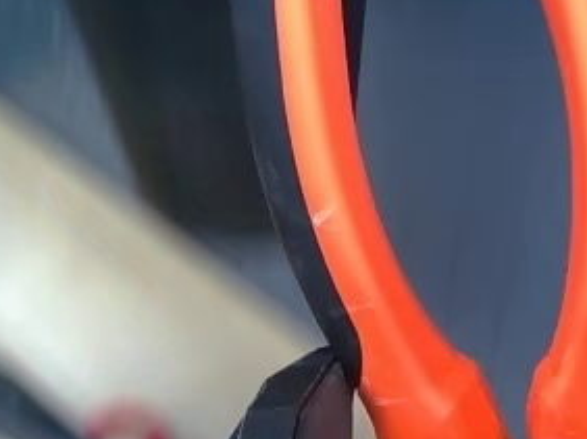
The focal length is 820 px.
The estimated depth of point (585,408) from the camera is 4 in.
Point (67,46) and point (327,69) differ in depth, and the closer of them is point (327,69).
Of point (475,394) and point (169,354), the one with the larger depth is point (169,354).
The vector from point (327,69) to point (585,408) has a length of 2 in.
For point (261,250) versus point (342,179), the deeper object is point (261,250).
The distance of point (475,394) from point (261,250) is about 12 in.
